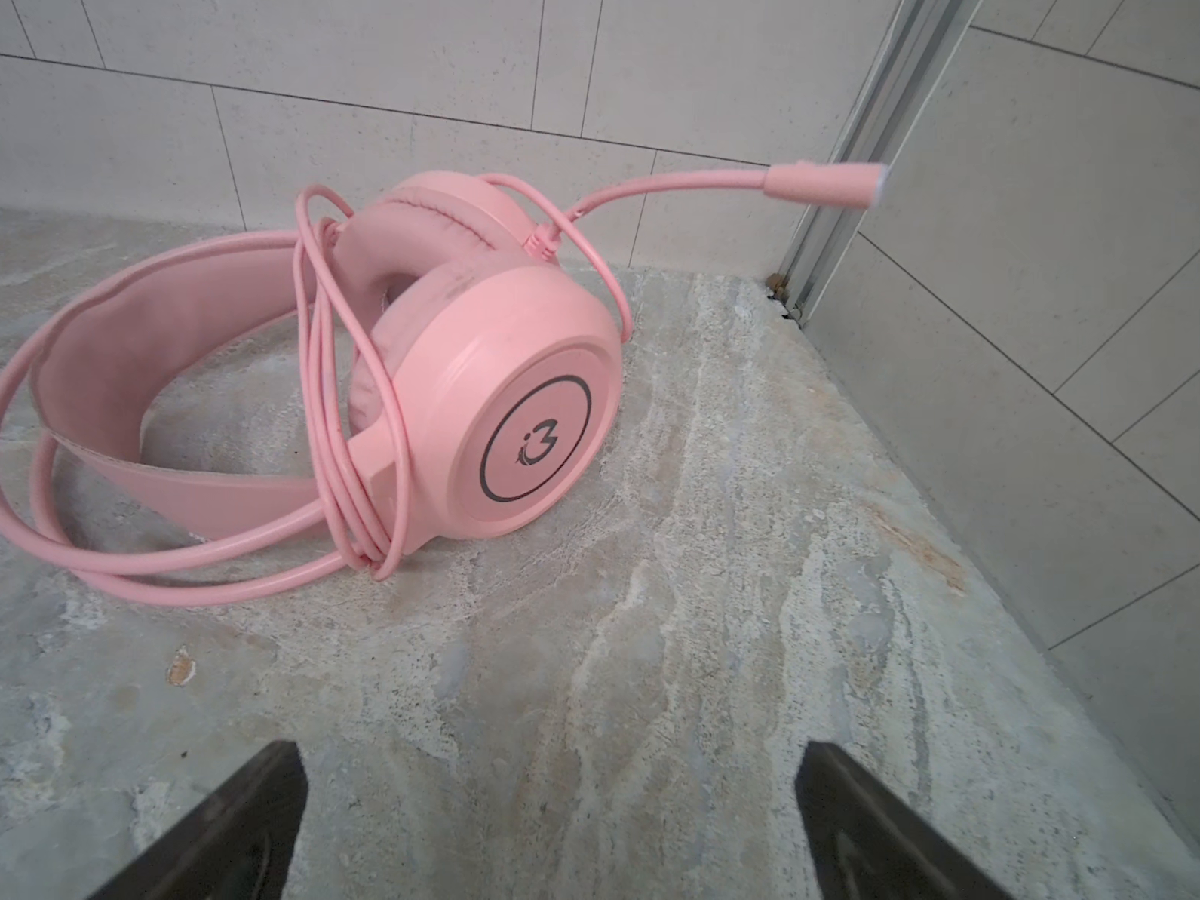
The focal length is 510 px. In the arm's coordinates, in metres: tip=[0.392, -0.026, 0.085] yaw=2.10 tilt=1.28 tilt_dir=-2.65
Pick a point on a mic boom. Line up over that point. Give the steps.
Mic boom: at (819, 182)
Where the gripper would land: (506, 871)
Gap right in the image: about 0.065 m
Gap up in the image: about 0.113 m
Image right, in the arm's axes = (cos(yaw), sin(yaw)) = (cos(2.10), sin(2.10)) = (-0.505, 0.863)
Image up, in the arm's axes = (-sin(yaw), cos(yaw)) = (-0.863, -0.505)
Move = gap right * image right + gap up * image up = 0.065 * (-0.505, 0.863) + 0.113 * (-0.863, -0.505) = (-0.130, -0.001) m
Goal = tip + move = (0.392, -0.026) + (-0.130, -0.001) = (0.262, -0.027) m
Distance to move = sqrt((-0.130)^2 + (-0.001)^2) = 0.130 m
Lined up before moving (within 0.02 m)? 0.130 >= 0.02, so no
